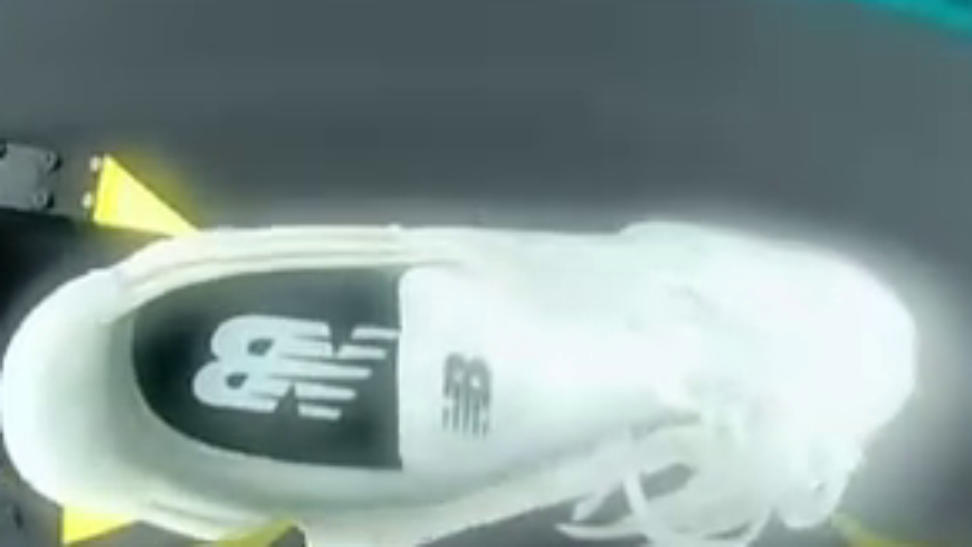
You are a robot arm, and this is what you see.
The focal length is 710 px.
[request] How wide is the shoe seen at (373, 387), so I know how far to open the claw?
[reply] 7.7 centimeters
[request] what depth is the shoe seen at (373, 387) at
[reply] 19.9 centimeters
